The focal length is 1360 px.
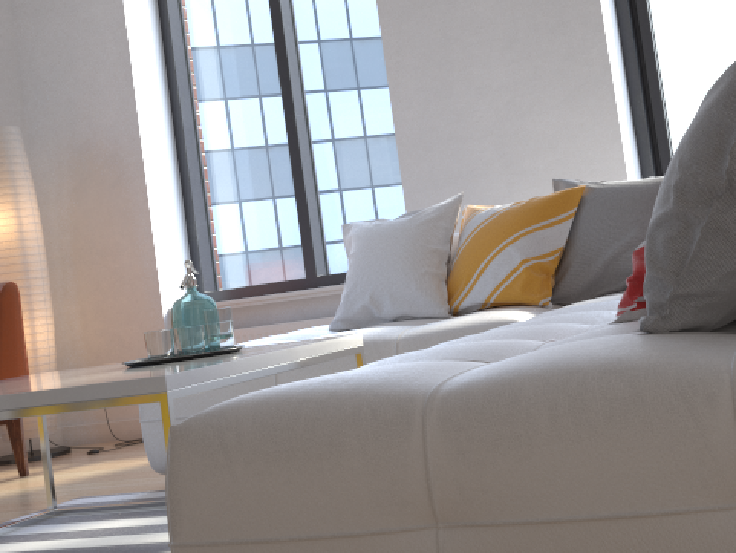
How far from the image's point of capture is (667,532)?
68.1 inches

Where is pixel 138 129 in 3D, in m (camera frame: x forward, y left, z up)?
(6.56, 1.12, 0.71)

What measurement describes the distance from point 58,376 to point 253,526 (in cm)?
185

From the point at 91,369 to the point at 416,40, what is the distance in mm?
2758

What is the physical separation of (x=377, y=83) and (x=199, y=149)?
102 cm

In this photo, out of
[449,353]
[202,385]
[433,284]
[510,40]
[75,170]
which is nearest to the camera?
[449,353]

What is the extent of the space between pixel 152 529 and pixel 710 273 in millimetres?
2051

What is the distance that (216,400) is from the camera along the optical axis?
437cm

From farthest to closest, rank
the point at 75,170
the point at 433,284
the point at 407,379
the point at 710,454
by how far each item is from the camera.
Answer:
the point at 75,170 > the point at 433,284 > the point at 407,379 > the point at 710,454

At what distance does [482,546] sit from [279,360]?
1.51 metres

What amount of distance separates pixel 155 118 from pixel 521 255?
108 inches

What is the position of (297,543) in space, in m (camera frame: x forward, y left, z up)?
(1.91, 0.10, -0.37)

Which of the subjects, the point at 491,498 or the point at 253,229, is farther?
the point at 253,229

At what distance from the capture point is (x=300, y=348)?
3.40m

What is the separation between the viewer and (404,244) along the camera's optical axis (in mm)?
4849

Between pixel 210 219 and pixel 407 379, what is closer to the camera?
pixel 407 379

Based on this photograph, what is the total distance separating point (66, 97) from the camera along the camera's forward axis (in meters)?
6.70

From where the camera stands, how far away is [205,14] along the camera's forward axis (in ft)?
22.7

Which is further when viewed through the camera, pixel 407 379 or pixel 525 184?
pixel 525 184

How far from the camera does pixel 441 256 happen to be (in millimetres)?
4844

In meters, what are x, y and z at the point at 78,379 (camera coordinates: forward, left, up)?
(3.23, 0.69, -0.24)

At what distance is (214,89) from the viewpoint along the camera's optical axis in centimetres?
692

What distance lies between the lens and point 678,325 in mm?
2025
